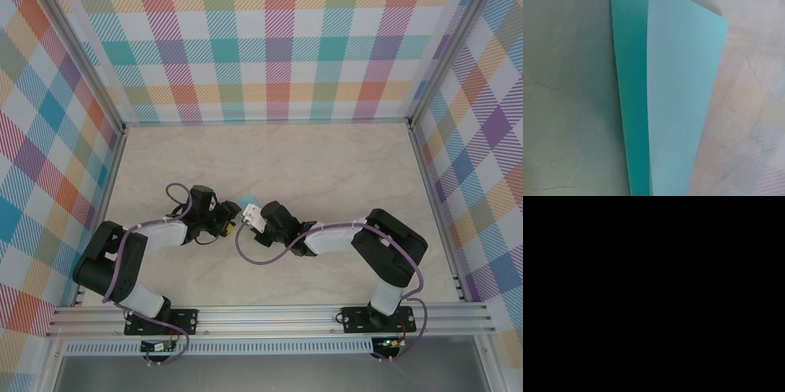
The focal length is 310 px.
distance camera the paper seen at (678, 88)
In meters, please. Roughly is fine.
0.15 m, roughly.

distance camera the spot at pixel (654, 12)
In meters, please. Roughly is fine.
0.12 m, roughly.

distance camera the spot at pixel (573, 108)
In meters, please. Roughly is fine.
0.10 m, roughly.

